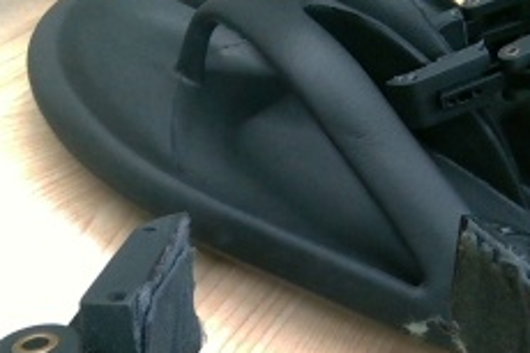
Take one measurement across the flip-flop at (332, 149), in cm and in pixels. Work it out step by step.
True size ≈ 10.4 cm
Edge pixels: (279, 274), (385, 29)
Apparent size = √((385 - 279)² + (274 - 29)²) = 267 px
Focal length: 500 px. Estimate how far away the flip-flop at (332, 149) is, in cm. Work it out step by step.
Distance from the camera = focal length · true size / apparent size = 500 · 10.4 / 267 = 19.5 cm
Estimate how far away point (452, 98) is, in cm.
19.2
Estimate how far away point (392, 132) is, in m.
0.17
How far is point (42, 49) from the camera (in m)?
0.18
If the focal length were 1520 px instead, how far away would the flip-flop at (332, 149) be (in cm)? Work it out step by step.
Distance from the camera = focal length · true size / apparent size = 1520 · 10.4 / 267 = 59.2 cm
